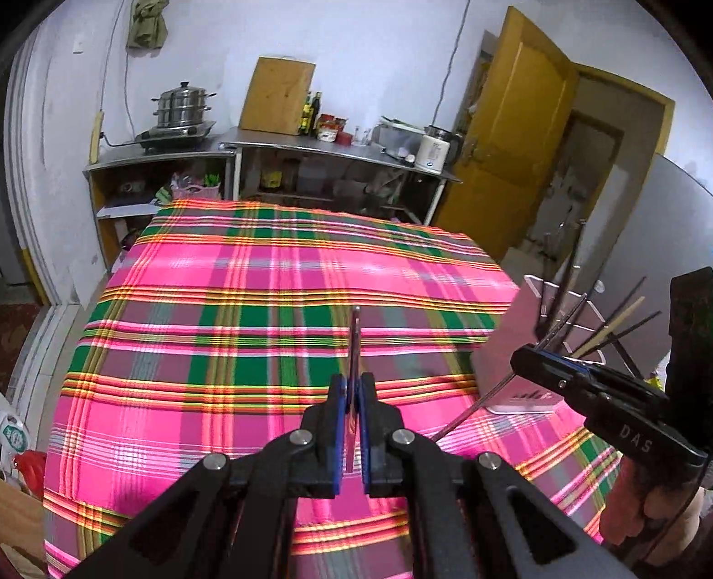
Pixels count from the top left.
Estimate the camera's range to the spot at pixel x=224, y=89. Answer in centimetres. about 108.5 cm
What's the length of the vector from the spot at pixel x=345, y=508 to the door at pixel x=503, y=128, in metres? about 1.804 m
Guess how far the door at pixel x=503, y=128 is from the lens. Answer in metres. about 1.280 m
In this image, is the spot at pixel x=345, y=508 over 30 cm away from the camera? no
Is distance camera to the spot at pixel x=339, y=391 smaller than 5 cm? no
